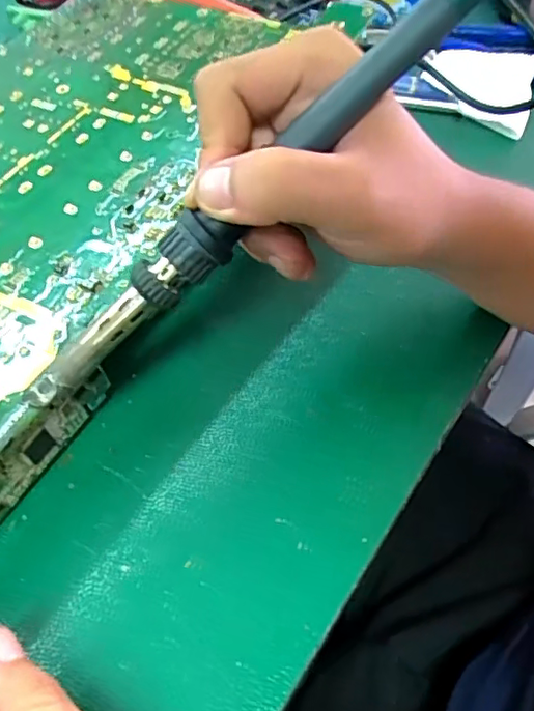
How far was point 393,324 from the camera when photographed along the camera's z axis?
29.9cm

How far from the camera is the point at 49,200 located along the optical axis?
29.5 centimetres

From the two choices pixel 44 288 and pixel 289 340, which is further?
pixel 289 340

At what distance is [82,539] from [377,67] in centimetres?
20.0

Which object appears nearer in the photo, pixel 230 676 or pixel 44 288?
pixel 230 676

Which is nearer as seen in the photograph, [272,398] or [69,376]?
[69,376]

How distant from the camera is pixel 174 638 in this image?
216mm

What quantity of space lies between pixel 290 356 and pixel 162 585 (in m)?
0.117

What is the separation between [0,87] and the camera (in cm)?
35.5

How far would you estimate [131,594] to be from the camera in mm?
225

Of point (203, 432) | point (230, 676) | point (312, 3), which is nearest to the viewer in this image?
point (230, 676)

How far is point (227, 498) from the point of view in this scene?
24.7 centimetres

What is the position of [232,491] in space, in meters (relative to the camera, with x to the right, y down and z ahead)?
(-0.014, 0.056, 0.249)

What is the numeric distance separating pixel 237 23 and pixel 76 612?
32.8 centimetres

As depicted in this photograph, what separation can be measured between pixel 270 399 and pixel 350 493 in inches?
2.28

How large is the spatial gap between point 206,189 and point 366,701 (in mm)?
323

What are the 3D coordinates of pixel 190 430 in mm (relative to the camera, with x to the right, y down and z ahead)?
(-33, 33, 267)

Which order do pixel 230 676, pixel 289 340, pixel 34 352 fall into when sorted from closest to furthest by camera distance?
1. pixel 230 676
2. pixel 34 352
3. pixel 289 340

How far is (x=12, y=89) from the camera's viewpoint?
1.156 ft

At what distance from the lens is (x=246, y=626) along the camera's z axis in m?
0.218

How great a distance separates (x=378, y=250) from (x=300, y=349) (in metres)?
0.094

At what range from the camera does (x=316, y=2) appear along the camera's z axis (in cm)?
42.7

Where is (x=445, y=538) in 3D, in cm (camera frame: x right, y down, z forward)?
(12.0, 12.3, 40.2)
